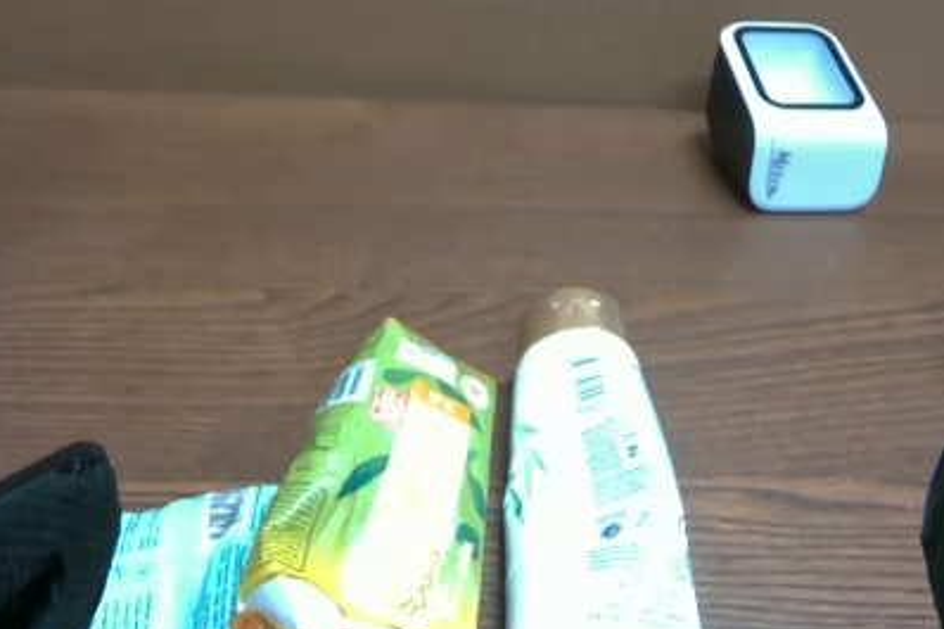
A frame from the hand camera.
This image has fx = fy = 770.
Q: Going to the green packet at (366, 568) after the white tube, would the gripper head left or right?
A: Left
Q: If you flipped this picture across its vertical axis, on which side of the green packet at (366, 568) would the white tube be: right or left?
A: Left
